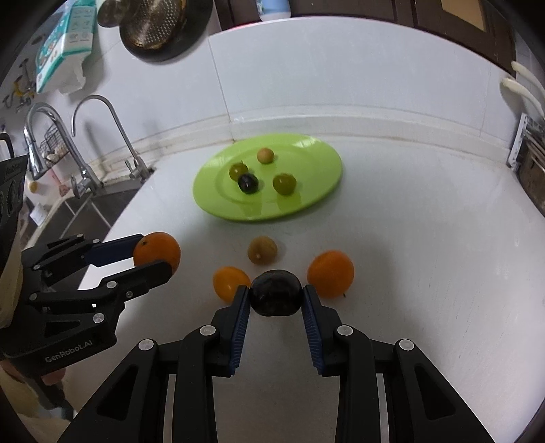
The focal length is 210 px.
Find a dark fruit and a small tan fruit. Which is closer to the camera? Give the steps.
Dark fruit: at (275, 292), depth ≈ 11.0 cm
Small tan fruit: at (262, 249), depth ≈ 19.5 cm
Comparison: 11.0 < 19.5
Closer to the camera: dark fruit
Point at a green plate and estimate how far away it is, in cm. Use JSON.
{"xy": [305, 157], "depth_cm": 31.4}
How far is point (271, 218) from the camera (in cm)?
25.0
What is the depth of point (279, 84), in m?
0.324
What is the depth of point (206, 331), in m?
0.075
